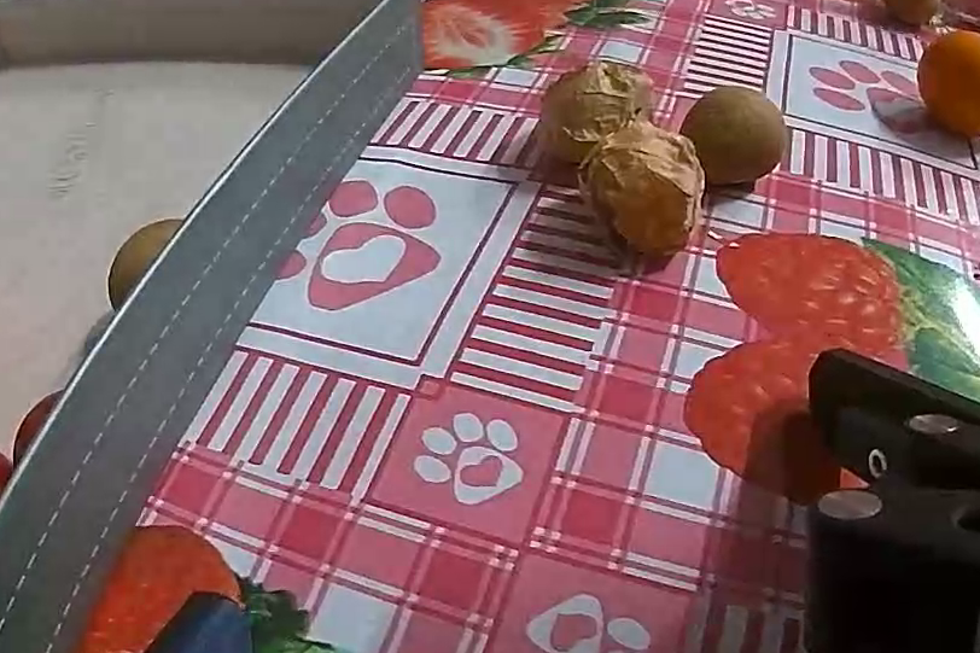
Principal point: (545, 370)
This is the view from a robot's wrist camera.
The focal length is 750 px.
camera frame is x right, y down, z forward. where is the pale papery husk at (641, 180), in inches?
(0.7, -1.7, 5.8)

